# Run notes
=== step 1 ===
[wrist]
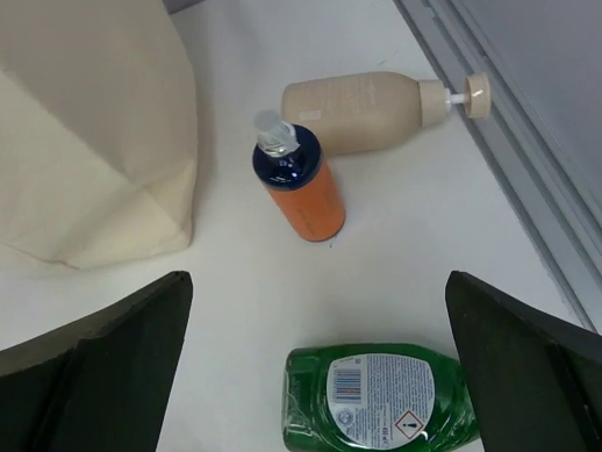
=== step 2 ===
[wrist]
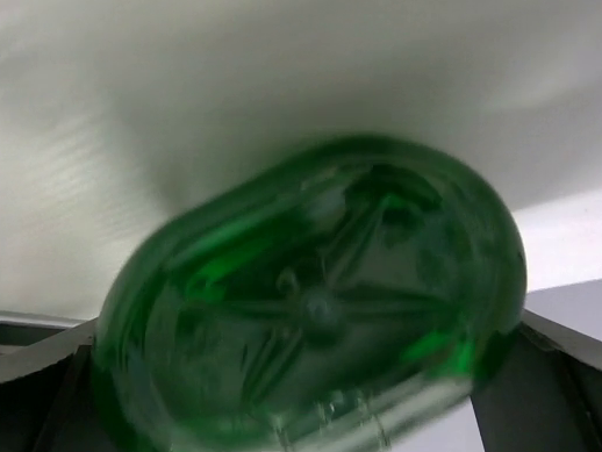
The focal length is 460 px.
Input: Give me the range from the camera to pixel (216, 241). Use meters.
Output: Around 0.096 metres.
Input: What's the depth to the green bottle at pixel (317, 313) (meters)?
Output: Around 0.091 metres.
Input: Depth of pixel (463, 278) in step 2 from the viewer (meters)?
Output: Around 0.096 metres.
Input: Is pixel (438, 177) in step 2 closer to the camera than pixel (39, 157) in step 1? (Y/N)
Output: Y.
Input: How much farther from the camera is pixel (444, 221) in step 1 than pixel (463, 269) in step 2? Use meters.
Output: 0.344 metres.
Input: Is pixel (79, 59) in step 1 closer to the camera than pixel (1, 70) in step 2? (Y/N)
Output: N.
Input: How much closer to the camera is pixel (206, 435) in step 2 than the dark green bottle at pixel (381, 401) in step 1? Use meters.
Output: 0.266 metres.
